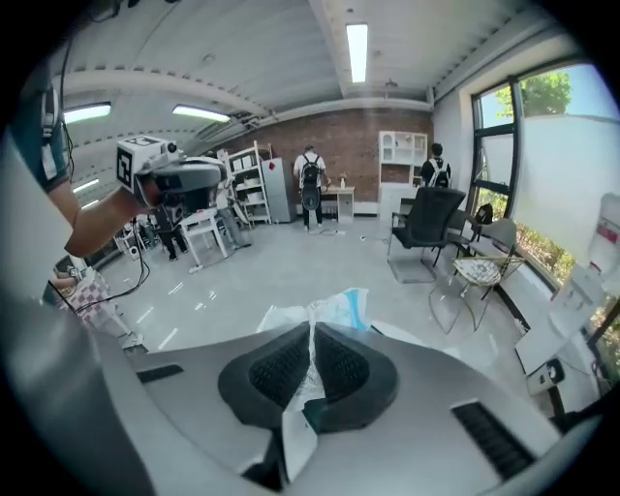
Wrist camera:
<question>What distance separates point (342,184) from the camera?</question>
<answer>about 3.87 m</answer>
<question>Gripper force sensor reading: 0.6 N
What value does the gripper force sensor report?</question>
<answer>The gripper force sensor reports 0.6 N.</answer>
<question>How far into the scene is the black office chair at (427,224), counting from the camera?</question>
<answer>about 1.26 m</answer>
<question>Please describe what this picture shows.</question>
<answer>The picture shows a wide-angle view from a gripper holding a thin, crinkled, light-coloured item in a bright room with people, chairs, shelves, and large windows.</answer>
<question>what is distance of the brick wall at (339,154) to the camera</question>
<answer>about 3.60 m</answer>
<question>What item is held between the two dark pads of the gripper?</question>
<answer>A thin, crinkled, whitish item is held between the two dark pads.</answer>
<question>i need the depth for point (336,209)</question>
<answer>about 4.30 m</answer>
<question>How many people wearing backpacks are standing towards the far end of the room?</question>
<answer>Two people wearing backpacks are standing there.</answer>
